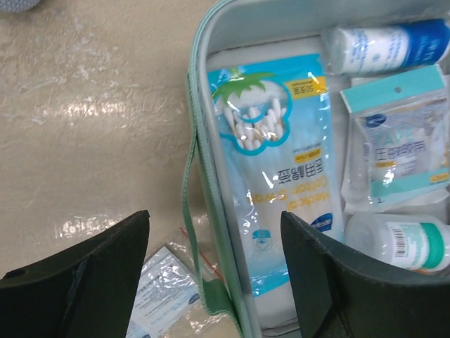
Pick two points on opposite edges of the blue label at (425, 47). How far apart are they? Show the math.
Physical size ≈ 3.0 cm
Endpoints: (424, 20), (427, 64)
Apparent size = sqrt((427 - 424)^2 + (64 - 20)^2) = 44 px
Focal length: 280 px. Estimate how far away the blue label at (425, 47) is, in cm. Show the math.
Distance = focal length * physical size / apparent size = 280 * 3.0 / 44 = 19.1 cm
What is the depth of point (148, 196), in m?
0.211
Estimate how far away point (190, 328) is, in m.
0.233
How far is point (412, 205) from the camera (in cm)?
25.0
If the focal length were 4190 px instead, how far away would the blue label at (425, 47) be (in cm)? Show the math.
Distance = focal length * physical size / apparent size = 4190 * 3.0 / 44 = 285.7 cm
